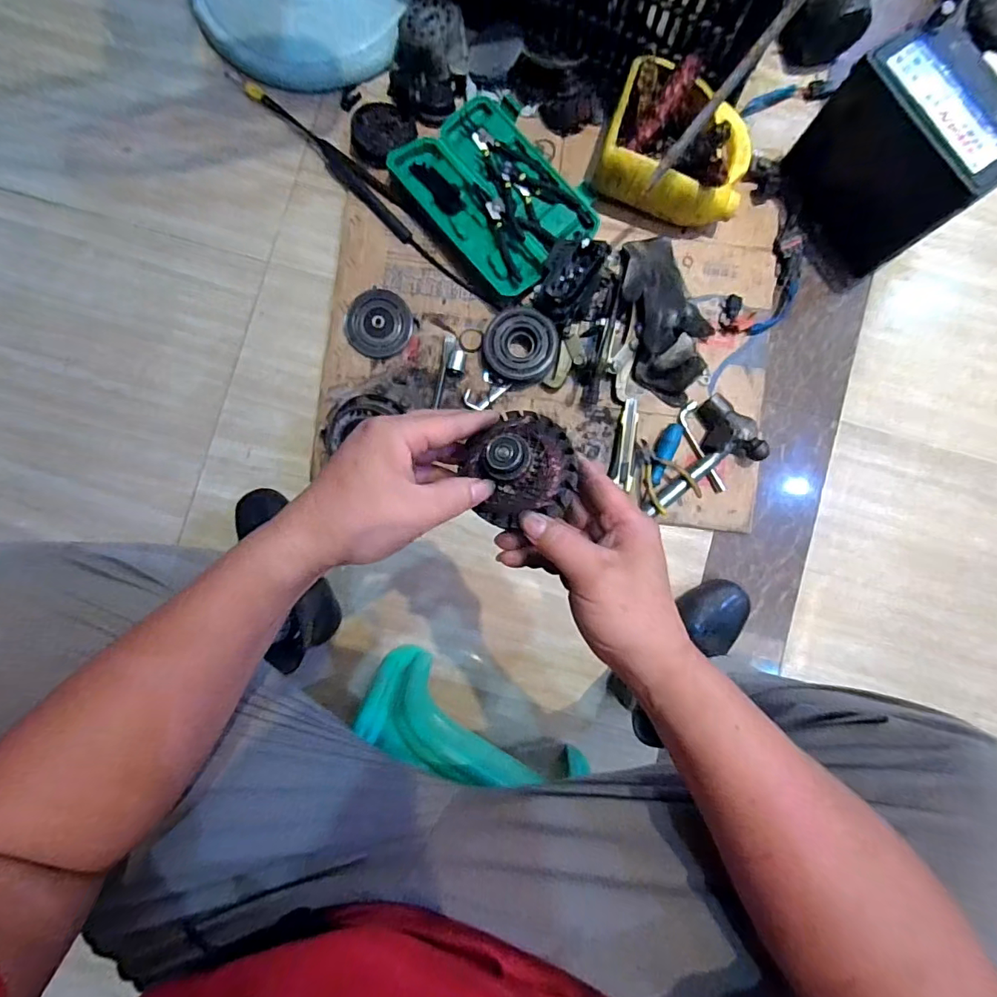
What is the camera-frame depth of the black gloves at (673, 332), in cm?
75.3
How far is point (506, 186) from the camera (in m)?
0.757
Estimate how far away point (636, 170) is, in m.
0.677
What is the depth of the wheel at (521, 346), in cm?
75.8
